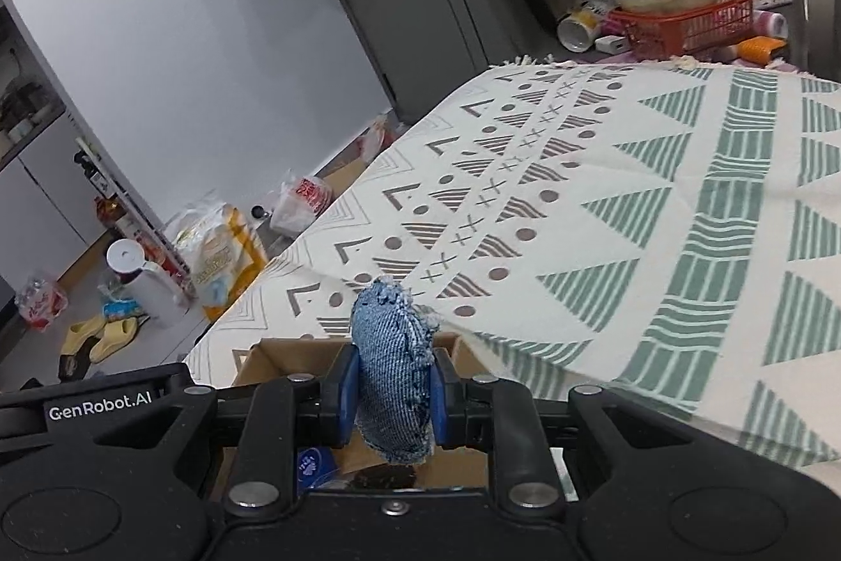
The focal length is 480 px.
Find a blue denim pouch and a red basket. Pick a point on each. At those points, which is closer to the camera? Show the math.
Blue denim pouch: at (393, 371), depth: about 12.5 cm
Red basket: at (695, 22), depth: about 43.5 cm
Compare the depths: 12.5 < 43.5
Answer: blue denim pouch
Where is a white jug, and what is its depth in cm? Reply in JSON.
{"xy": [142, 278], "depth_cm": 128.4}
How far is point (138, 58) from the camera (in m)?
1.10
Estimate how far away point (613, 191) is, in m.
0.37
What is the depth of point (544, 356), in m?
0.28
